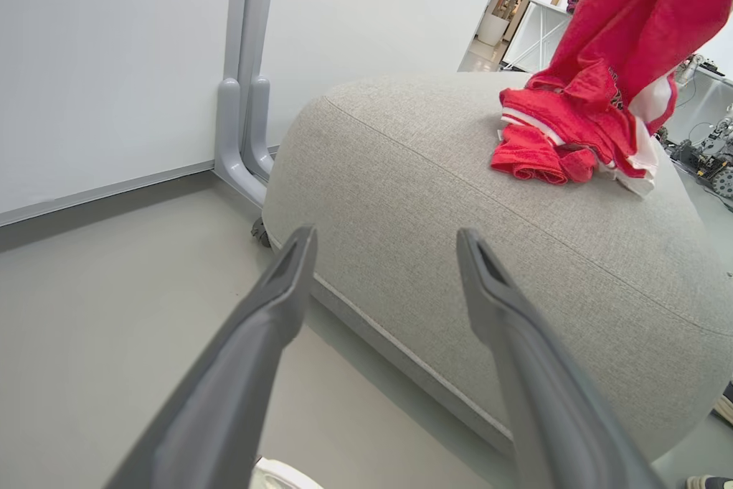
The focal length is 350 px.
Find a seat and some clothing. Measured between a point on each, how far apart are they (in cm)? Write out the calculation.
Seat: pixel (455, 208), depth ≈ 34.8 cm
Clothing: pixel (561, 137), depth ≈ 35.5 cm
Offset in the image plane ≈ 13.2 cm
Depth offset = 35.5 - 34.8 = 0.7 cm
Total distance = √(offset in the image plane² + depth offset²) = √(13.2² + 0.7²) = 13.2 cm
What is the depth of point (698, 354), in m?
0.286
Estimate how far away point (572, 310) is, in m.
0.312
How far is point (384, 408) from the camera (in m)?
0.479
